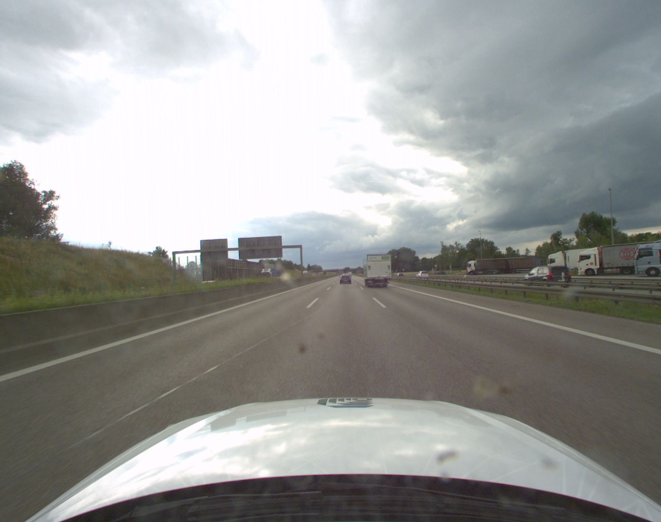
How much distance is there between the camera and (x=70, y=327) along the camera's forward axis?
7609 mm

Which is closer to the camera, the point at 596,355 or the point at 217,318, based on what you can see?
the point at 596,355

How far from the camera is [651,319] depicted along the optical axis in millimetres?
9095

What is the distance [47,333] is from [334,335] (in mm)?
6030

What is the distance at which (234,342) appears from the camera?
7.56m

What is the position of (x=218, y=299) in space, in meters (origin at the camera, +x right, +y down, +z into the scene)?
(-5.39, 1.83, 16.27)

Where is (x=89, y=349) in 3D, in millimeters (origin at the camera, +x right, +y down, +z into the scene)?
(-5169, 1881, 7298)

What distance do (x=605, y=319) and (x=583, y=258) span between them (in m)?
45.4

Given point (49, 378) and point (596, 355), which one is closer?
point (49, 378)

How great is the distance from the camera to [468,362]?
5418mm

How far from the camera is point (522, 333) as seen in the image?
25.4ft

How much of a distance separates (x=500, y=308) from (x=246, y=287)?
47.5 ft

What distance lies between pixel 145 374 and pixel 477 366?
5.21 m

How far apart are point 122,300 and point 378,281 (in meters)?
26.5

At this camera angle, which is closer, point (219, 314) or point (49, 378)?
point (49, 378)

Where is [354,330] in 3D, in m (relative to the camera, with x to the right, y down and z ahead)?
(0.63, 1.80, 8.71)

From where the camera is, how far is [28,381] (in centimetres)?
512

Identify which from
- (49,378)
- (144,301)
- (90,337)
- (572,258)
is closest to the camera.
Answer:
(49,378)

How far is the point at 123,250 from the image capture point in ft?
227

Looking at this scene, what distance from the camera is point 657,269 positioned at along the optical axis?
35.2 m

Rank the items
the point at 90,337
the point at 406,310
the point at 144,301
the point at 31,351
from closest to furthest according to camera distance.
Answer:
the point at 31,351, the point at 90,337, the point at 144,301, the point at 406,310

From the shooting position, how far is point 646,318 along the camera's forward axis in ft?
30.4

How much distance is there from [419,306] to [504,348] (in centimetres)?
821
